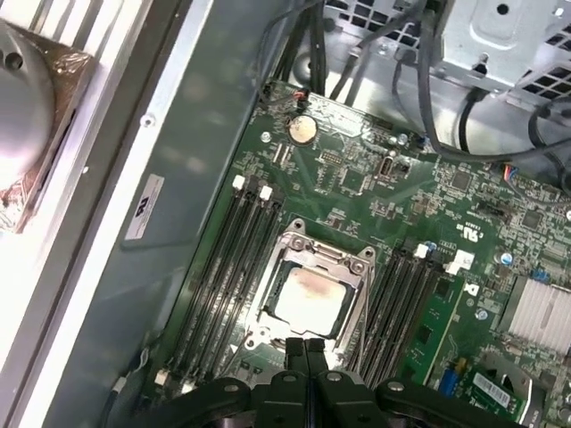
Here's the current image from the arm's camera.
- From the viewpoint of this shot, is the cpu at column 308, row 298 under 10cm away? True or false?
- false
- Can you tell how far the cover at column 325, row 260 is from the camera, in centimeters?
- 25.4cm
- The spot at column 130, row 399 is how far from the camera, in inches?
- 9.6in
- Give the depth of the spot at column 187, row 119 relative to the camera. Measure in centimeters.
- 16.1cm
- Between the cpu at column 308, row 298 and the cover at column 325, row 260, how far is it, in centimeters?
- 2.9cm
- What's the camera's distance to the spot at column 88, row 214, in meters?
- 0.114m
